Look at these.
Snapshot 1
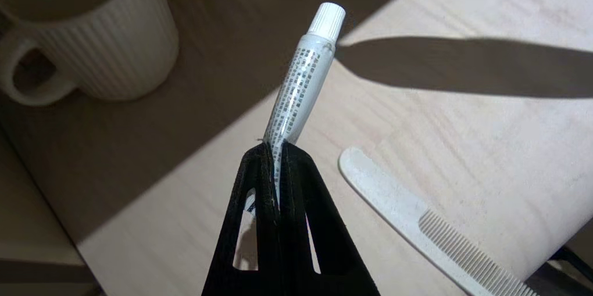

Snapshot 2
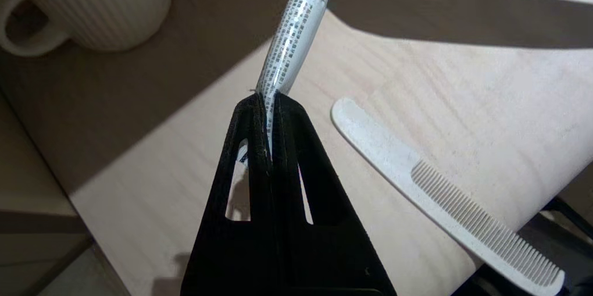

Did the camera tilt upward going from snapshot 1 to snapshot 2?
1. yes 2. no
2. no
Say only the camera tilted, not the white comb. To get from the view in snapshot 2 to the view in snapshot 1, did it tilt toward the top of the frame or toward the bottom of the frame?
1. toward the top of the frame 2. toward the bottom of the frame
1. toward the top of the frame
